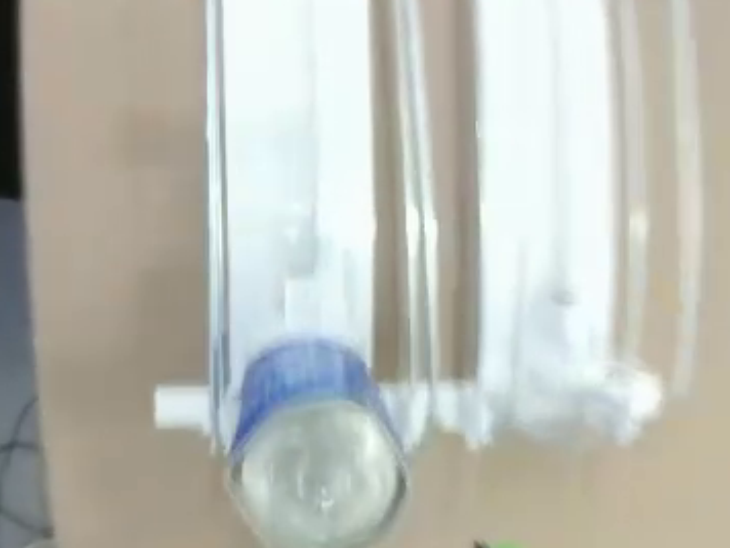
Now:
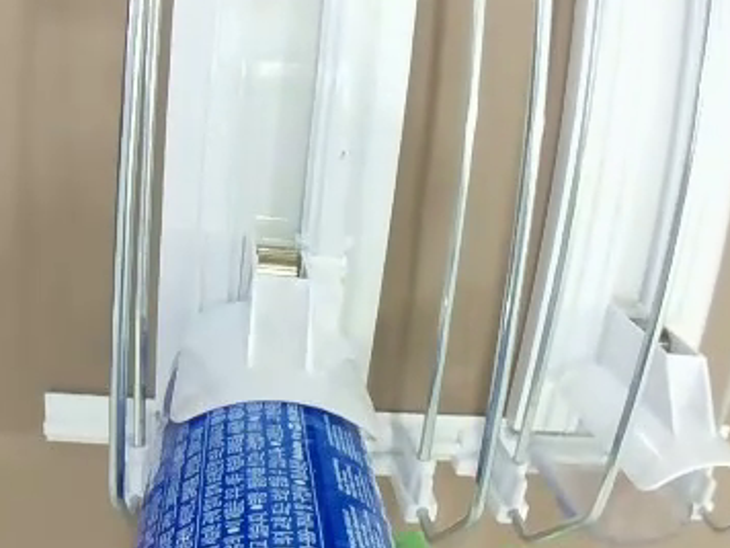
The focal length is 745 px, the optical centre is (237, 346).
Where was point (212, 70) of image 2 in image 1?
[254, 176]
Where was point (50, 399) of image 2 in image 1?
[160, 394]
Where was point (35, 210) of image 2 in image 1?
[149, 272]
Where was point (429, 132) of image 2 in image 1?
[391, 202]
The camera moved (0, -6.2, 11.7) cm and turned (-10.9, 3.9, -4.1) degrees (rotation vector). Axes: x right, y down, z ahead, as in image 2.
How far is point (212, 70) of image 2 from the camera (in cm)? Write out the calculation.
In image 1: (254, 176)
Lens distortion: too large to triangulate
Depth ≈ 19.0 cm
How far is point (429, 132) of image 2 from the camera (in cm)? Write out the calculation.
In image 1: (391, 202)
Lens distortion: too large to triangulate
Depth ≈ 20.0 cm
